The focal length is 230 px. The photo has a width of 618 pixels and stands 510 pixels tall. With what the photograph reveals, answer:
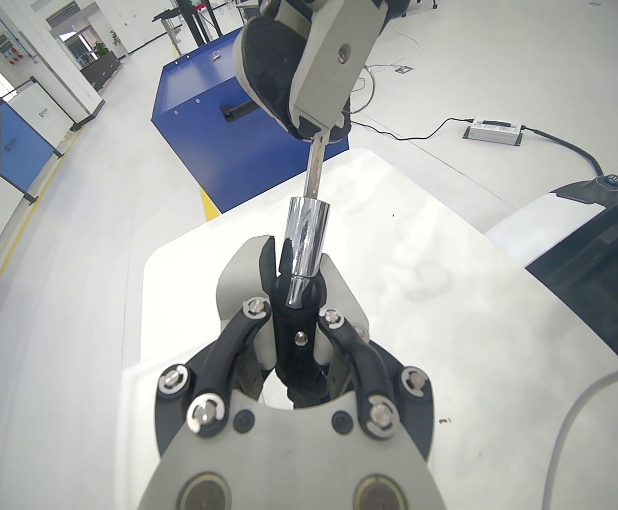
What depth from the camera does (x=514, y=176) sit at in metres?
1.088

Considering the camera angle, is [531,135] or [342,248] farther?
[531,135]

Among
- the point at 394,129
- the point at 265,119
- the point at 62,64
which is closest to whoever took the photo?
the point at 265,119

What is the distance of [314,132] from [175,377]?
0.353 feet

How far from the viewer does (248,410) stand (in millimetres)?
63

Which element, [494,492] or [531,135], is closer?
[494,492]

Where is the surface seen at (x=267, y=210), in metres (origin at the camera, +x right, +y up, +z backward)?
(-0.061, 0.109, -0.519)

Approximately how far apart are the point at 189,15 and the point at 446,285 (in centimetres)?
293.2

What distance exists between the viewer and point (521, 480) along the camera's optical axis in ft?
0.631

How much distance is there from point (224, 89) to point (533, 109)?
6.320 feet

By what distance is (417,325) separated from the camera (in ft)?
0.996

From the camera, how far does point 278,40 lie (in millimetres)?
88

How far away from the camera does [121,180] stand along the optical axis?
2332mm

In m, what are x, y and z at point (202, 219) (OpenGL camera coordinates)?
(-0.636, 0.271, -1.572)

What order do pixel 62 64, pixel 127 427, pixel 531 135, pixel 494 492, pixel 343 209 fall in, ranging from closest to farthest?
pixel 494 492 < pixel 127 427 < pixel 343 209 < pixel 531 135 < pixel 62 64

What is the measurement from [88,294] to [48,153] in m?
3.931

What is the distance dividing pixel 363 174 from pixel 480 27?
324.9cm

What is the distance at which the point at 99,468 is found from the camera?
885mm

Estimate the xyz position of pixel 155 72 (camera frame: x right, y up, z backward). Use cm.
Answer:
(-290.4, 387.0, -452.2)

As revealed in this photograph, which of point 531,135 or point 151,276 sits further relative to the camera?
point 531,135

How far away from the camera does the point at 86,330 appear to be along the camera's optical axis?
133.5 centimetres

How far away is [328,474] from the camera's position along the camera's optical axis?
1.97 inches
